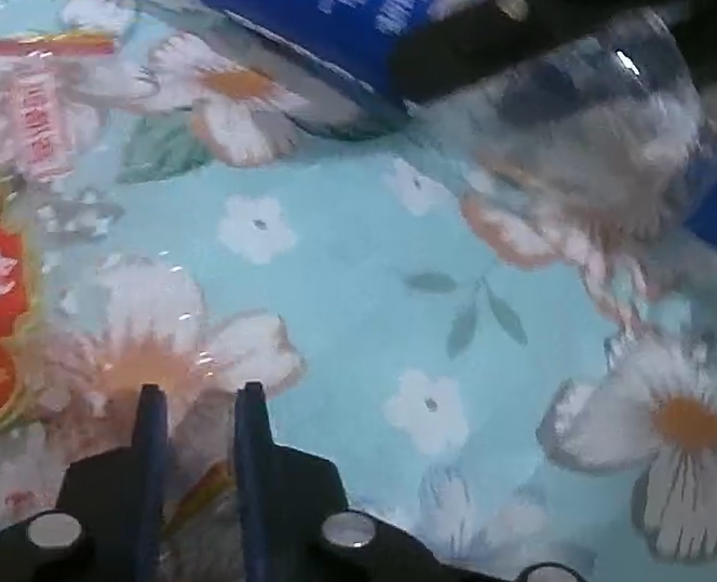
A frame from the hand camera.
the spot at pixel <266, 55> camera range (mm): 210
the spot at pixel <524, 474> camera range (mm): 139
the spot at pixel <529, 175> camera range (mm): 189
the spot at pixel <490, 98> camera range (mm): 165
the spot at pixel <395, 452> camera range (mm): 137
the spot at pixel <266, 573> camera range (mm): 76
